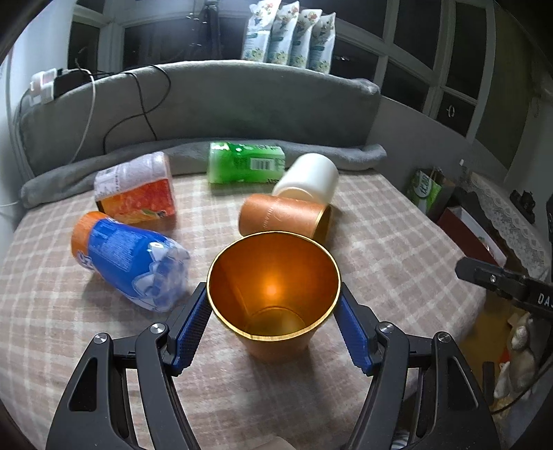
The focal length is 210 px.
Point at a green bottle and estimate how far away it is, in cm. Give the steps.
Location: (247, 163)
Opposite edges: (207, 163), (285, 163)
Size in pixels = 285 - 207 = 78 px
Actual size ≈ 11.8 cm
Depth = focal length · actual size / size in pixels = 210 · 11.8 / 78 = 31.8 cm
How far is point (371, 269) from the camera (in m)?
0.236
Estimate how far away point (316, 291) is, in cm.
13.8
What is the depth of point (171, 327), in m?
0.077
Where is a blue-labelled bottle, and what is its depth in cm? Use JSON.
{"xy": [130, 261], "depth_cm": 13.4}
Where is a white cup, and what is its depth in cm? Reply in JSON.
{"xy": [309, 178], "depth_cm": 24.1}
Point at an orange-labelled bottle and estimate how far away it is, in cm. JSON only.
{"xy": [137, 189], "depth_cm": 20.0}
